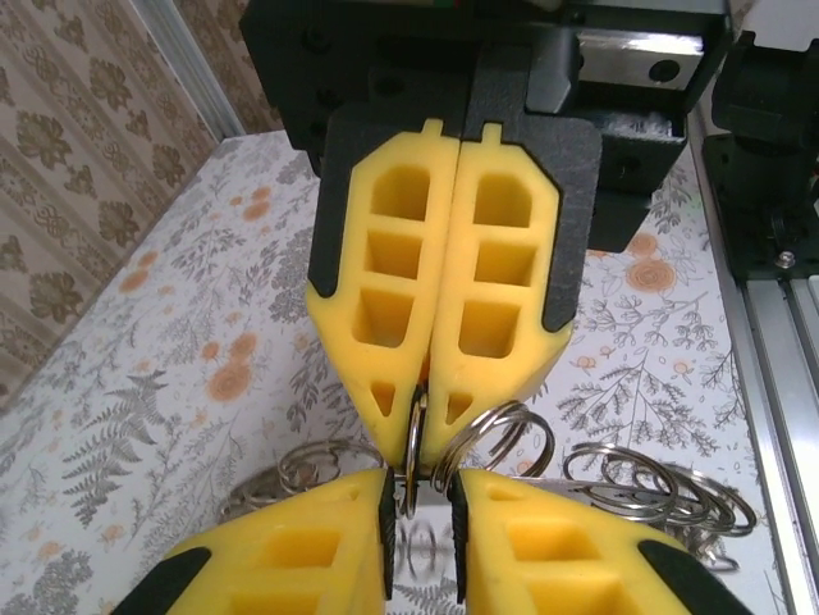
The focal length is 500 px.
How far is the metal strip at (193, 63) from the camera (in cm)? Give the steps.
Real size ≈ 5.5 cm
Opposite edges: (176, 74), (204, 57)
Size in the image = √((204 − 176)² + (74 − 57)²) = 33 px
Depth = focal length × real size / size in the image = 500 × 5.5 / 33 = 83.3 cm
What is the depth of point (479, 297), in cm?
9.1
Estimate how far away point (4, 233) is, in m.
0.576
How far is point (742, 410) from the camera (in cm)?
33.8
